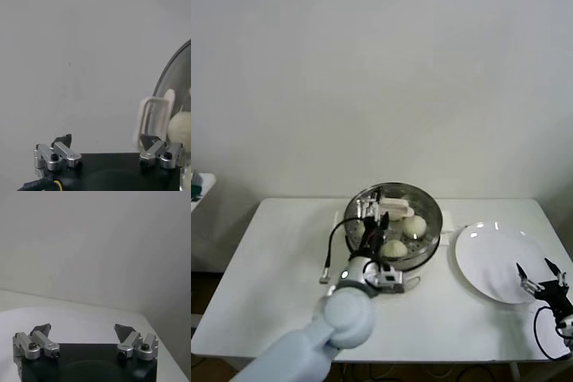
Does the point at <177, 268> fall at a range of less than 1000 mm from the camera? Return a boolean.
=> true
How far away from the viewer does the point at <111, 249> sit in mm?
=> 565 mm
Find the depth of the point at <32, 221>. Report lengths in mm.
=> 536 mm
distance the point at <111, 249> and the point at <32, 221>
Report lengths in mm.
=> 277 mm
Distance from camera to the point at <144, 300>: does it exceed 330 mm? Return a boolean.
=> true
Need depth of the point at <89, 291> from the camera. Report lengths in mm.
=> 602 mm
